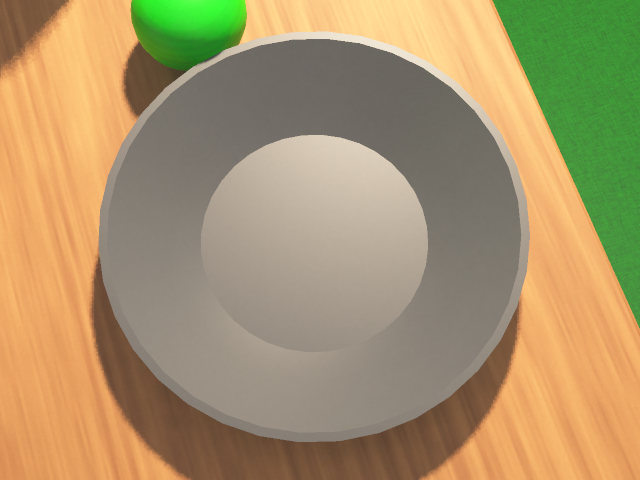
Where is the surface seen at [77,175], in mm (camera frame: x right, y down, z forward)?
(-91, -24, 344)

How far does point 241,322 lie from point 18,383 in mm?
81

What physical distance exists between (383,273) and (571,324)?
0.070 metres

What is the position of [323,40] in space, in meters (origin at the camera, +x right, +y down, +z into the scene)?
(0.001, -0.073, 0.335)

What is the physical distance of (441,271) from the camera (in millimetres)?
326

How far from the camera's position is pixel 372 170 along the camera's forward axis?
1.117 feet

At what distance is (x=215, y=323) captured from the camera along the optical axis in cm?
32.0

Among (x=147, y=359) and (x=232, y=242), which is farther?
(x=232, y=242)

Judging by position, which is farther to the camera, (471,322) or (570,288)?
(570,288)

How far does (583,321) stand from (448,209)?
0.206 feet

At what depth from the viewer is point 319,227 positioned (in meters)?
0.334

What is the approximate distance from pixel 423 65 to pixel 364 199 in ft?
0.174

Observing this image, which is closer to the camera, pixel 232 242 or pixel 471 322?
pixel 471 322

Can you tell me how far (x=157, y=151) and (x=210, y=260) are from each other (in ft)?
0.142

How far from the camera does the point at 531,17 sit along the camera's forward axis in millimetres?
1251

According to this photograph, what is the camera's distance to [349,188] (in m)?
0.339

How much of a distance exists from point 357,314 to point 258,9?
0.131m

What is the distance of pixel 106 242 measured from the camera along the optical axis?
31.2cm

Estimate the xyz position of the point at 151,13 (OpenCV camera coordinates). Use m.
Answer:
(-0.059, -0.080, 0.322)

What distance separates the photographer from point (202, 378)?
0.303 m

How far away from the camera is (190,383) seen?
0.983 ft
